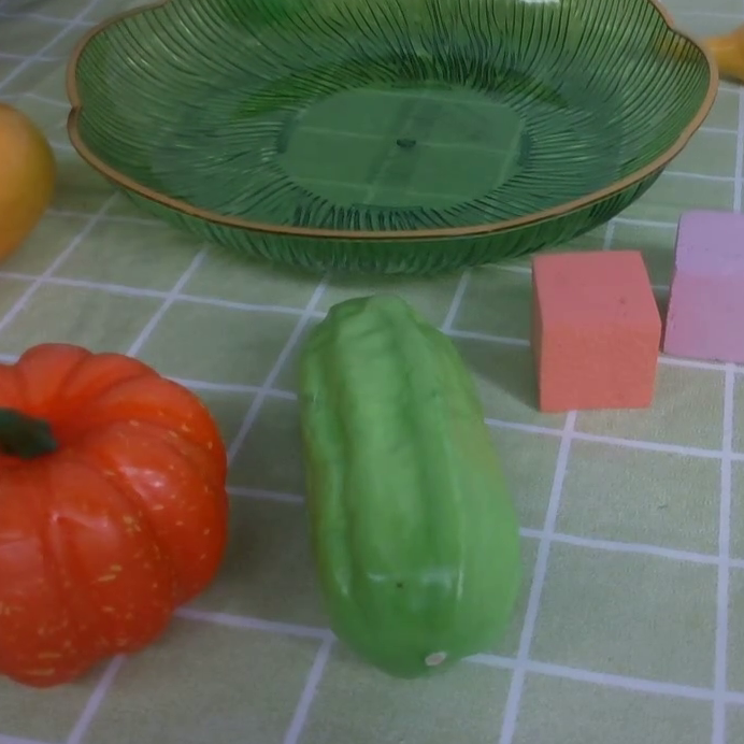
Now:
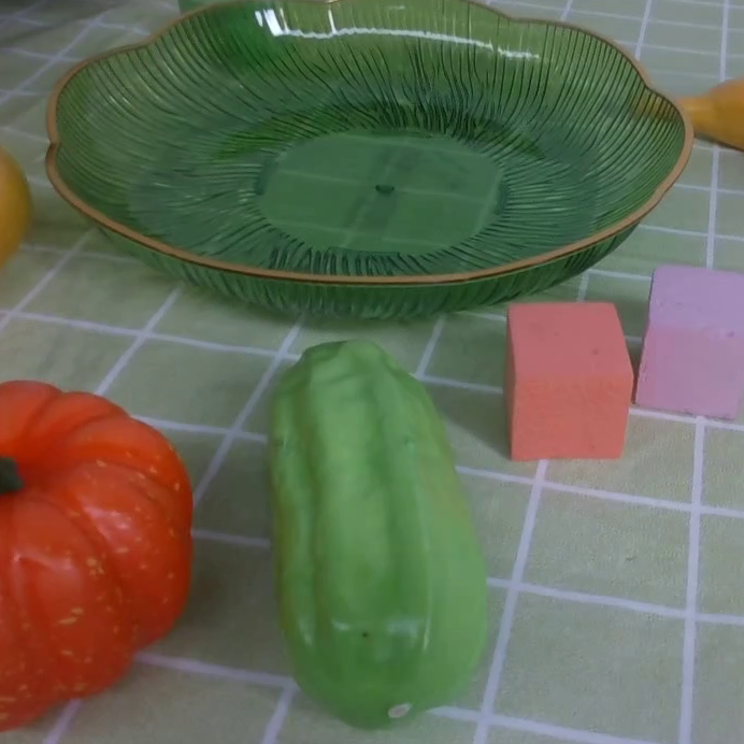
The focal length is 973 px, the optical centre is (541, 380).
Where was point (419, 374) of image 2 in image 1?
[446, 328]
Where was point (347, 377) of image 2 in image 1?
[374, 333]
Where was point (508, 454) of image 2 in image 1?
[536, 405]
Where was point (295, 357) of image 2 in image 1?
[321, 314]
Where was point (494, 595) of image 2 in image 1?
[526, 545]
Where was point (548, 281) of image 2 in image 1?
[573, 231]
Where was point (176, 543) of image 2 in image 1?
[211, 500]
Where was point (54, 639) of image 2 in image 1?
[95, 595]
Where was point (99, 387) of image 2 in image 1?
[130, 349]
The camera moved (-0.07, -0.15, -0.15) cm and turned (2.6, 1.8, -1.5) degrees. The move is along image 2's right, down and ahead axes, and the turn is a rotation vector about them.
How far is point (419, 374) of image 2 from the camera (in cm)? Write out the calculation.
In image 1: (446, 328)
Lens distortion: small
Corrected for the turn = (446, 328) rotated by (-2.6, -1.8, 1.5) degrees = (416, 369)
Disparity in y = 369 − 374 = -5 px, too small to triangulate
Estimated depth ≈ 33.2 cm
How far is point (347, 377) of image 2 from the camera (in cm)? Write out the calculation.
In image 1: (374, 333)
Lens distortion: small
Corrected for the turn = (374, 333) rotated by (-2.6, -1.8, 1.5) degrees = (343, 372)
Disparity in y = 372 − 377 = -5 px, too small to triangulate
Estimated depth ≈ 26.2 cm
